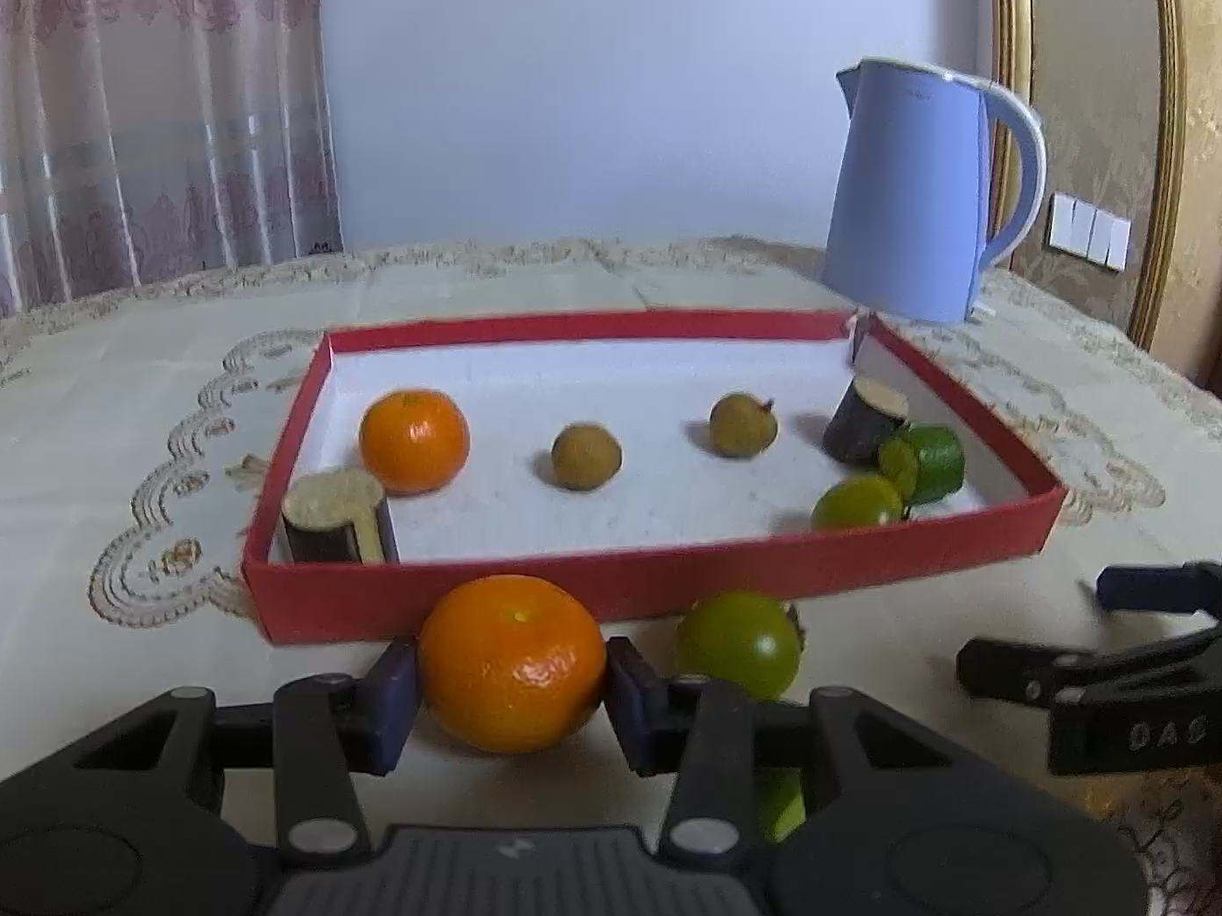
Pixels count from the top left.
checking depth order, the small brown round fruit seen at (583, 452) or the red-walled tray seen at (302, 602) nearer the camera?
The red-walled tray.

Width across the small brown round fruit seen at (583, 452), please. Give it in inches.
Approximately 1.0 inches.

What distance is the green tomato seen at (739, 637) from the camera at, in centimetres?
Approximately 15.8 centimetres.

